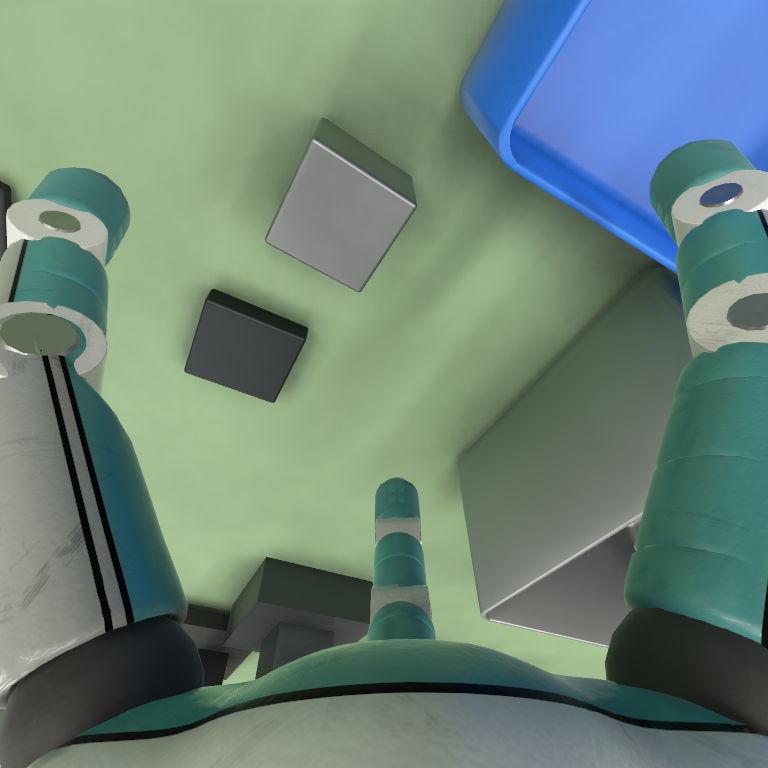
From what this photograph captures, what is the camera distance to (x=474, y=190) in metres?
0.22

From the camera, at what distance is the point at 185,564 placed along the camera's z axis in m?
0.47

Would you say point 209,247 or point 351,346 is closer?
point 209,247

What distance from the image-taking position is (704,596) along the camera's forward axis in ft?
0.15

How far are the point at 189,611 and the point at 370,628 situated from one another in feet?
1.63

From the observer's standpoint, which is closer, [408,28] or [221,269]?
[408,28]

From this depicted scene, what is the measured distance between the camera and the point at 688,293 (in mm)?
79

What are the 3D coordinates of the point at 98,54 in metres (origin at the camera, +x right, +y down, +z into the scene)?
(-0.119, -0.137, 0.185)

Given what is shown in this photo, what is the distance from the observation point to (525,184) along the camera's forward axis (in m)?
0.22

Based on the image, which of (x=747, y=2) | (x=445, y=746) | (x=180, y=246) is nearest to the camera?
(x=445, y=746)

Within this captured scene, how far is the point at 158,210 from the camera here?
8.93 inches

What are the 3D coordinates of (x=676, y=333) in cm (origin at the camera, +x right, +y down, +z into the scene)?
(14.1, -2.4, 21.4)

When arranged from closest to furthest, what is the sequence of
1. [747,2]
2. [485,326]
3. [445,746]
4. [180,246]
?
1. [445,746]
2. [747,2]
3. [180,246]
4. [485,326]

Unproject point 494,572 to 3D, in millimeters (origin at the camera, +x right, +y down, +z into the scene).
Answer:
(67, 114, 269)

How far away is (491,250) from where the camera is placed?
24.2 centimetres

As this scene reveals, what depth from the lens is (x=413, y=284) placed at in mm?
255

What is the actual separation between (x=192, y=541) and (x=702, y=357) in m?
0.47

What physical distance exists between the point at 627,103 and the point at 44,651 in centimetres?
25.5

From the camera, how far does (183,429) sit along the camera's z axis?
0.33 m

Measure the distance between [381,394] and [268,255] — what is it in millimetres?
120

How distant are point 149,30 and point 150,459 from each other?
0.933 ft

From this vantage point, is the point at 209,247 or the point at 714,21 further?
the point at 209,247

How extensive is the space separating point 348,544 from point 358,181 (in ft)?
1.18
